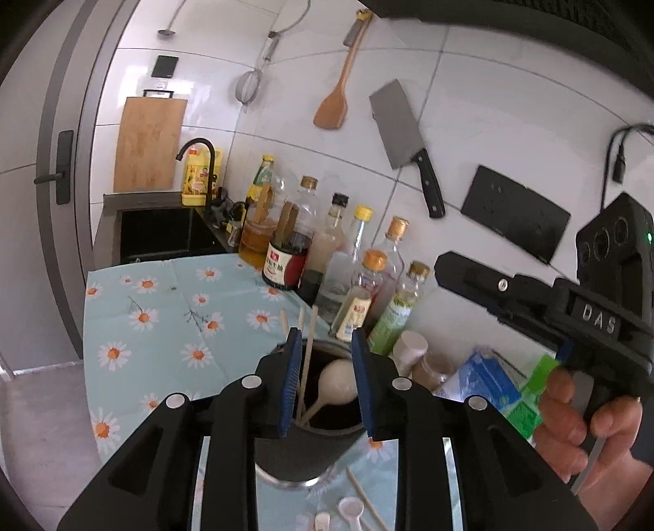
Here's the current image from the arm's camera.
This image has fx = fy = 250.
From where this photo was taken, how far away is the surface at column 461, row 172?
14 in
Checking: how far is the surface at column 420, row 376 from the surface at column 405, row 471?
15 in
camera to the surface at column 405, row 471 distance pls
2 in
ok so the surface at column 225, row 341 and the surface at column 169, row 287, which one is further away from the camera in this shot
the surface at column 169, row 287
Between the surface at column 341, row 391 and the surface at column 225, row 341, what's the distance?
10 in
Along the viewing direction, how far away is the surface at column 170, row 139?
28 in
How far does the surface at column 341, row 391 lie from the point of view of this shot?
9 in
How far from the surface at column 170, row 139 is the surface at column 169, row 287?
25 in
